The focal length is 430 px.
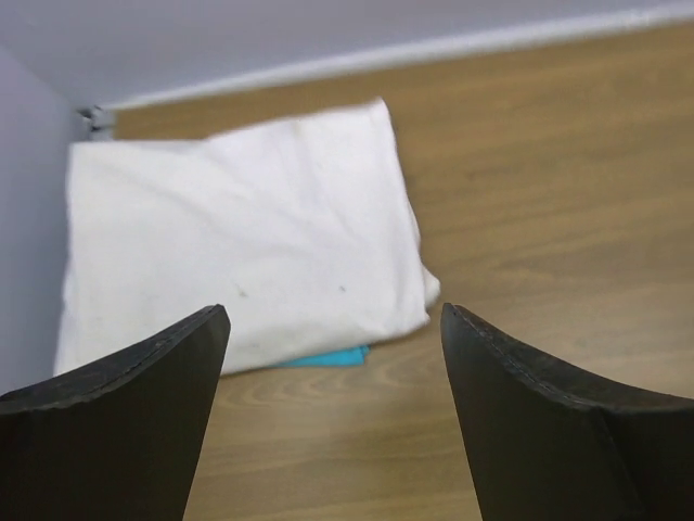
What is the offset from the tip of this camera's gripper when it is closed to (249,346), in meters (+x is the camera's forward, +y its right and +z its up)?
(0.171, -0.070, -0.044)

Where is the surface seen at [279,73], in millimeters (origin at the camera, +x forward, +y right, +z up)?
(459, -77, 210)

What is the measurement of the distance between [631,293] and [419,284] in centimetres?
18.5

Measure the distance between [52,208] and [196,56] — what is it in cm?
21.5

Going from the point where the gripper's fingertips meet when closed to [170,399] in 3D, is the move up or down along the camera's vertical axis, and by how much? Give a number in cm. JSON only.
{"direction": "down", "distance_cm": 1.7}

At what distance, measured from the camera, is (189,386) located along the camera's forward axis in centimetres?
11.8

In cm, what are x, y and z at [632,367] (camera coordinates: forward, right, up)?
(33.2, 22.4, -8.0)

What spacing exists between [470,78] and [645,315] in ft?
0.902

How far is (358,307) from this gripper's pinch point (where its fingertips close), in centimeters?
16.9

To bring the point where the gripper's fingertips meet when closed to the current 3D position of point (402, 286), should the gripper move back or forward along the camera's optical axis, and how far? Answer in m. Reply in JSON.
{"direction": "forward", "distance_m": 0.172}

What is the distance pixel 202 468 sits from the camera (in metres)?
0.337

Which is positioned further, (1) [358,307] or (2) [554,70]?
(2) [554,70]

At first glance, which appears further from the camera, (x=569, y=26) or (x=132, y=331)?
(x=569, y=26)

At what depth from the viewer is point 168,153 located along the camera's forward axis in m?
0.393

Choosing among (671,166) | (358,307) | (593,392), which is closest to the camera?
(593,392)

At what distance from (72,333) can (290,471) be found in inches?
8.29

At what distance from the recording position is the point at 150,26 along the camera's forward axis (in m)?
0.396

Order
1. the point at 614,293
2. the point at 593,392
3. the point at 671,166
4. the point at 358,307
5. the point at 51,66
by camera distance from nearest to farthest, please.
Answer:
the point at 593,392 < the point at 358,307 < the point at 614,293 < the point at 671,166 < the point at 51,66

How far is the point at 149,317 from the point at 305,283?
0.129 m

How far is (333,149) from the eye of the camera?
373 mm

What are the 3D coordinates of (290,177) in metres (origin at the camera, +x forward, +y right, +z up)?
(0.372, -0.053, 0.078)

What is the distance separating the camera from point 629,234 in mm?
366

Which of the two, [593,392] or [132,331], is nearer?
[593,392]

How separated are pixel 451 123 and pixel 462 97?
1.31 inches

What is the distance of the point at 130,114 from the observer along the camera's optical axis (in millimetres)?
456

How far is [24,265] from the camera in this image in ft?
1.269

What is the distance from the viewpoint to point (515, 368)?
0.290 ft
